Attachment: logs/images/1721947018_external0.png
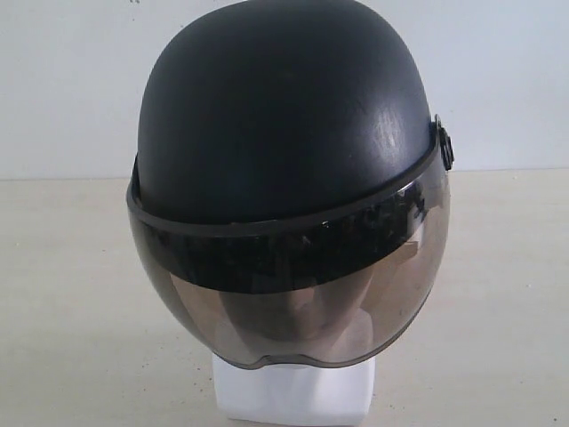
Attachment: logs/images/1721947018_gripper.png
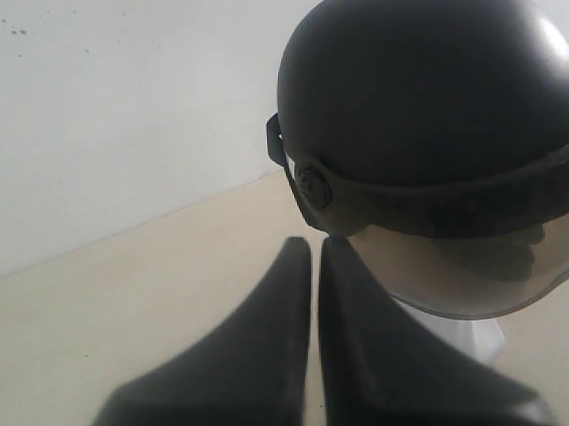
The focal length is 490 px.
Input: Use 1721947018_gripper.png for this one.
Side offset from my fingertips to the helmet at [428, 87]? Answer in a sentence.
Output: Measured left/right from the fingertips, the helmet at [428, 87] sits 52 mm to the right.
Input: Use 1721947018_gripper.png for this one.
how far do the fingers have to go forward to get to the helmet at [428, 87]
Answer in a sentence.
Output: The forward distance from the fingertips along the tool axis to the helmet at [428, 87] is 134 mm.
